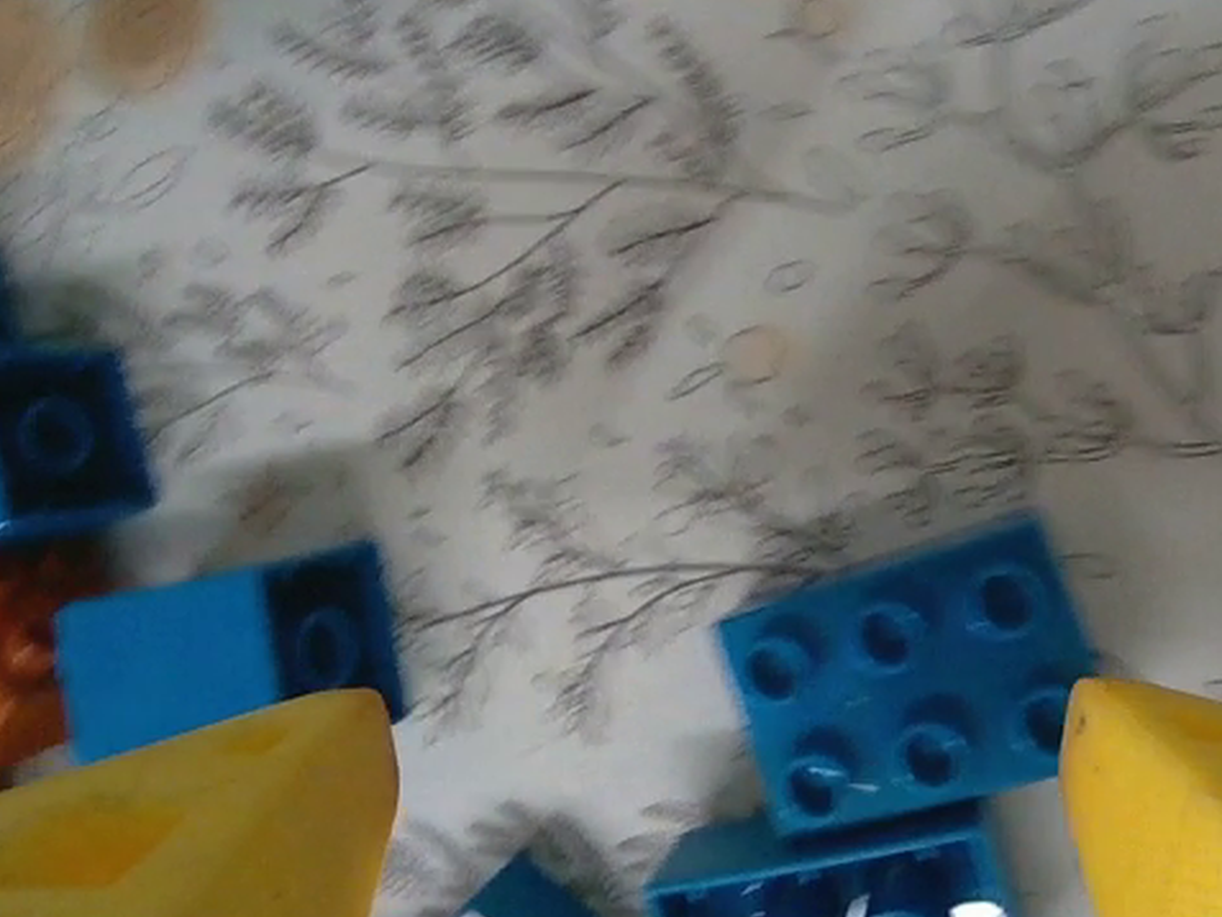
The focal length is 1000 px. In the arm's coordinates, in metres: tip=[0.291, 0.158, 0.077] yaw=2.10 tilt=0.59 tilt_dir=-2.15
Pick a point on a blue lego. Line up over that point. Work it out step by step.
Blue lego: at (908, 680)
Where the gripper would land: (817, 645)
Error right in the picture ≈ 0.012 m
Error up in the picture ≈ -0.003 m
Picture right, in the arm's axes = (cos(yaw), sin(yaw)) = (cos(2.10), sin(2.10)) = (-0.505, 0.863)
Picture up, in the arm's axes = (-sin(yaw), cos(yaw)) = (-0.863, -0.505)
Move = error right × picture right + error up × picture up = 0.012 × (-0.505, 0.863) + (-0.003) × (-0.863, -0.505) = (-0.003, 0.012) m
Goal = tip + move = (0.291, 0.158) + (-0.003, 0.012) = (0.288, 0.170) m
Distance to move = √((-0.003)² + 0.012²) = 0.012 m
Lined up already (within 0.02 m)? 0.012 < 0.02, so yes
